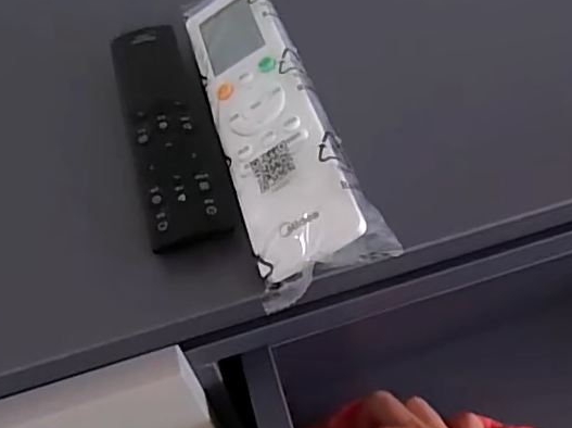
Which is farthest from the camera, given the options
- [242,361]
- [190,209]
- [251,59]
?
[242,361]

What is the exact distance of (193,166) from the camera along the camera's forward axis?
30.0 centimetres

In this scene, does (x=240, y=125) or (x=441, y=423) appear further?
(x=441, y=423)

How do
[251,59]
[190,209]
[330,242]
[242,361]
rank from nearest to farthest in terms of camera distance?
[330,242] → [190,209] → [251,59] → [242,361]

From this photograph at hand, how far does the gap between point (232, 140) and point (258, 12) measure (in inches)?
3.26

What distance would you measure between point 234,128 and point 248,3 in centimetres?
8.6

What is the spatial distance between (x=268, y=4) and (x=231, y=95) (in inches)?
2.49

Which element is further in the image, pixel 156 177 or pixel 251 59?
pixel 251 59

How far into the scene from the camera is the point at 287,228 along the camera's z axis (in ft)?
0.867

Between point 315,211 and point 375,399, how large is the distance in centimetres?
17.8

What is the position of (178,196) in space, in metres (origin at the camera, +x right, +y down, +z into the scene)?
(-0.050, -0.008, 0.289)

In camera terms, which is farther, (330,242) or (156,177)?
(156,177)

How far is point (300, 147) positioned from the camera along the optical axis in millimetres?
278

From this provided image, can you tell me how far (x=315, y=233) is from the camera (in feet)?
0.829

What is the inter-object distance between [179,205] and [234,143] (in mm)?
42

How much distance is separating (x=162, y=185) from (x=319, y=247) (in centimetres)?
8.6

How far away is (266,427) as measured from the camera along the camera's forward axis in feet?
1.108

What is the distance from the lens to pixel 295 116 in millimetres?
292

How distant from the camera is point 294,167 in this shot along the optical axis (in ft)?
0.894

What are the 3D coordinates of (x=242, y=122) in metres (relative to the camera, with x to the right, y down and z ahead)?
(-0.021, -0.045, 0.308)

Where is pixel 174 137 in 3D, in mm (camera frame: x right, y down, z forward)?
(-56, -38, 311)

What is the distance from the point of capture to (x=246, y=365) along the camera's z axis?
36.4cm

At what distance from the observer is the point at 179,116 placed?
320mm
